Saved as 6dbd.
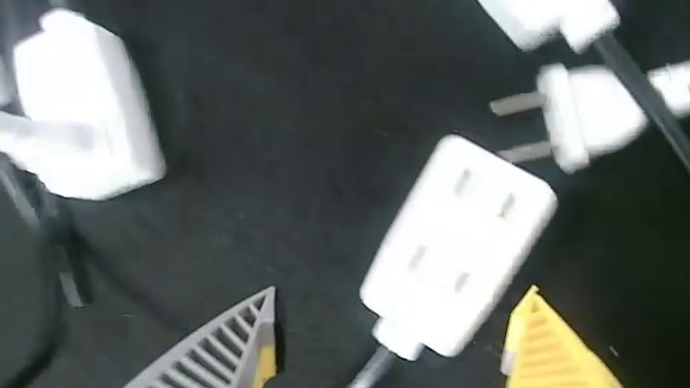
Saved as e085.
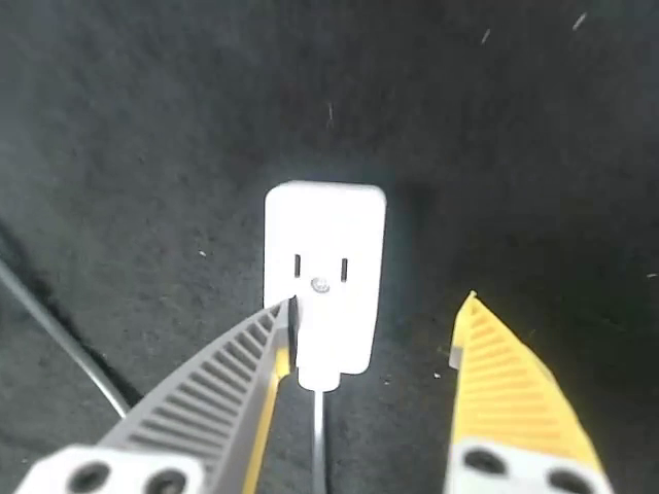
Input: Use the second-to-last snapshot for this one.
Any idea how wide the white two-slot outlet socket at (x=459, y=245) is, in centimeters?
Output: 3.2 centimeters
